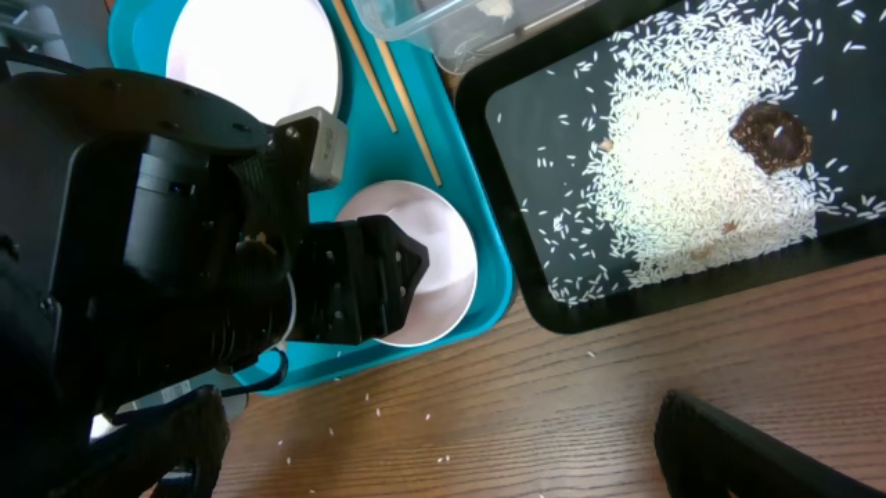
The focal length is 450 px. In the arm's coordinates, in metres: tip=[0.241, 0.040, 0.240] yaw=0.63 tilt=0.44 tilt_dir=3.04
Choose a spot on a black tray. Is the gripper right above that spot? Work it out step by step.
Black tray: pixel (515, 165)
Spot straight below the gripper: (555, 251)
Error right in the picture ≈ -0.030 m
Error up in the picture ≈ 0.062 m
Picture right, in the arm's axes = (cos(yaw), sin(yaw)) = (cos(0.63), sin(0.63)) = (0.808, 0.589)
Picture up, in the arm's axes = (-sin(yaw), cos(yaw)) = (-0.589, 0.808)
Move = error right × picture right + error up × picture up = -0.030 × (0.808, 0.589) + 0.062 × (-0.589, 0.808) = (-0.061, 0.032) m
Goal = tip + move = (0.241, 0.040) + (-0.061, 0.032) = (0.180, 0.072) m
Distance to move = √((-0.061)² + 0.032²) = 0.069 m
Lined up (within 0.02 m)? 0.069 ≥ 0.02, so no
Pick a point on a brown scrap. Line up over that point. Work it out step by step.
Brown scrap: pixel (771, 132)
Spot straight below the gripper: (555, 251)
Error right in the picture ≈ 0.125 m
Error up in the picture ≈ 0.080 m
Picture right, in the arm's axes = (cos(yaw), sin(yaw)) = (cos(0.63), sin(0.63)) = (0.808, 0.589)
Picture up, in the arm's axes = (-sin(yaw), cos(yaw)) = (-0.589, 0.808)
Move = error right × picture right + error up × picture up = 0.125 × (0.808, 0.589) + 0.080 × (-0.589, 0.808) = (0.054, 0.138) m
Goal = tip + move = (0.241, 0.040) + (0.054, 0.138) = (0.295, 0.178) m
Distance to move = √(0.054² + 0.138²) = 0.148 m
Already lined up (within 0.02 m)? 0.148 ≥ 0.02, so no
